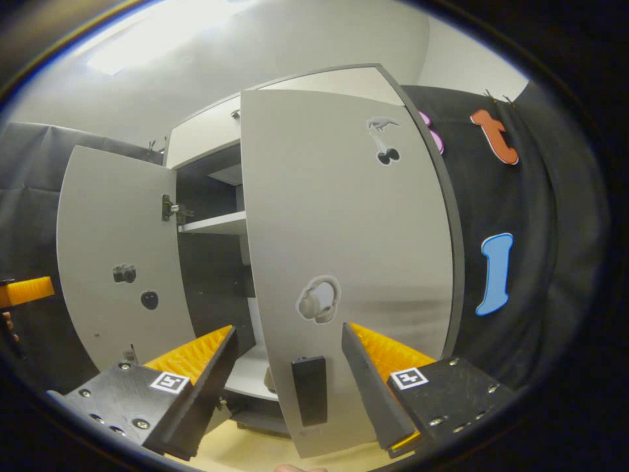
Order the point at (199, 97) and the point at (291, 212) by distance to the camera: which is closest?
the point at (291, 212)
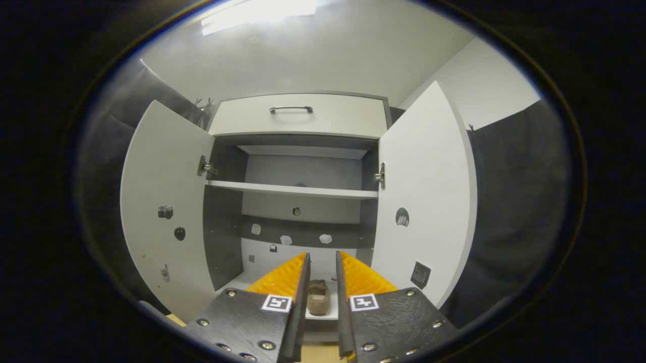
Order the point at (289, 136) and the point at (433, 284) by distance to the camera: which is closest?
the point at (433, 284)
